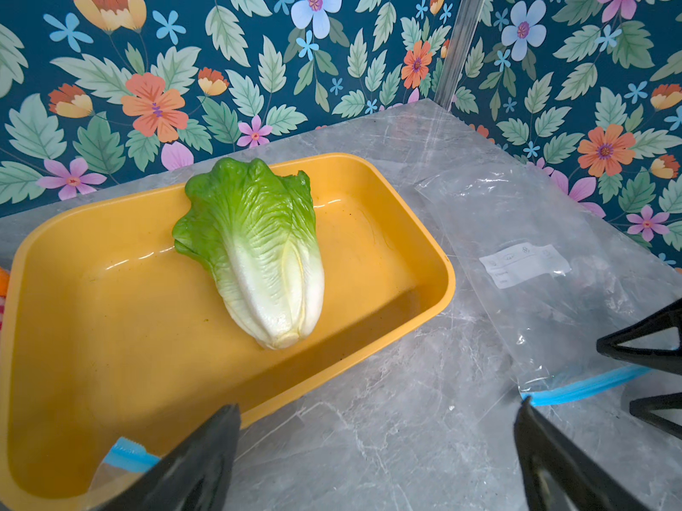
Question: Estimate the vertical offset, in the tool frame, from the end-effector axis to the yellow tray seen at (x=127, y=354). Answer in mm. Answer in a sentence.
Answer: Move 109 mm down.

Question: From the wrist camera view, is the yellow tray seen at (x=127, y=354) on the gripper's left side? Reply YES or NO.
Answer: YES

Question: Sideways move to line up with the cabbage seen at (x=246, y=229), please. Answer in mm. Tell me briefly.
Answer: Should be 125 mm to the left.

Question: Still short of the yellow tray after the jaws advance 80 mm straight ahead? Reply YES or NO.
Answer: YES

